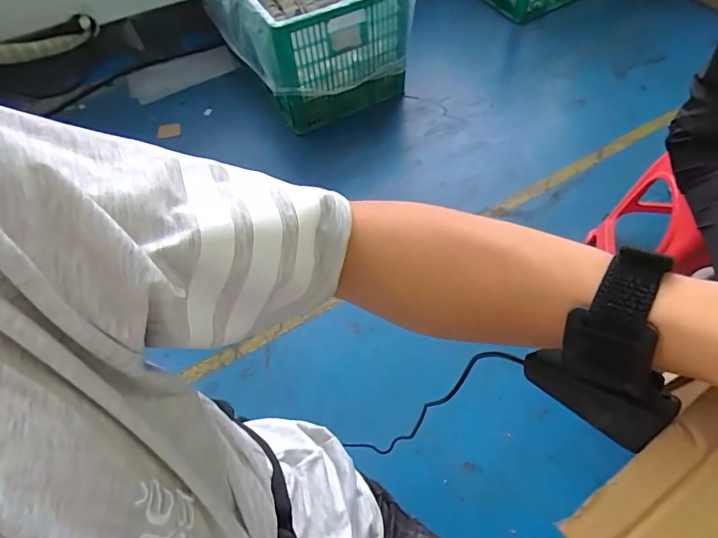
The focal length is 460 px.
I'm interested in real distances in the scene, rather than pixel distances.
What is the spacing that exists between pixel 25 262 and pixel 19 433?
59 mm

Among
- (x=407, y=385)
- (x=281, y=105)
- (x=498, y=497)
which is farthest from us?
(x=281, y=105)

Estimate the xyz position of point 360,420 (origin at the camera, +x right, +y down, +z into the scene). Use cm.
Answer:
(0.8, 36.1, 112.0)

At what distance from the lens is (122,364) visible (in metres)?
0.20

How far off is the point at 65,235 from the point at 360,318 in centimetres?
97.7

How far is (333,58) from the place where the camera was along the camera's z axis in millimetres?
1391

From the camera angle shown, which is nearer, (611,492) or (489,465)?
(611,492)

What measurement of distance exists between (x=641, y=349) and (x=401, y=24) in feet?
4.72

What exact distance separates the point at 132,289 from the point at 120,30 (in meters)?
1.96

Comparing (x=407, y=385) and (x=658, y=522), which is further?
(x=407, y=385)

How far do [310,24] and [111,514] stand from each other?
1.32m

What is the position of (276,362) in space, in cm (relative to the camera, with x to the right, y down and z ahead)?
(-20.3, 23.4, 118.1)

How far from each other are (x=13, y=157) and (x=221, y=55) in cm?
171.0

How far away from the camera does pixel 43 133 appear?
20.3 cm

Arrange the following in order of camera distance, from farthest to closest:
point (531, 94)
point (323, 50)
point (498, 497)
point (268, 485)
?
point (531, 94), point (323, 50), point (498, 497), point (268, 485)

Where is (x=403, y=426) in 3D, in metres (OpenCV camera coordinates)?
(0.108, 0.370, 1.093)

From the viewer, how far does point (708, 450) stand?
0.633 feet

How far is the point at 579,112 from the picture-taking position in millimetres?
1649

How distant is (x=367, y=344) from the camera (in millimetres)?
1138

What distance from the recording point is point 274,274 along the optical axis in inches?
8.94

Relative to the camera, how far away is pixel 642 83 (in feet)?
5.41

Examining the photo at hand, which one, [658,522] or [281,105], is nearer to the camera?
[658,522]

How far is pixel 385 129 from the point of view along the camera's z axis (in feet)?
5.08
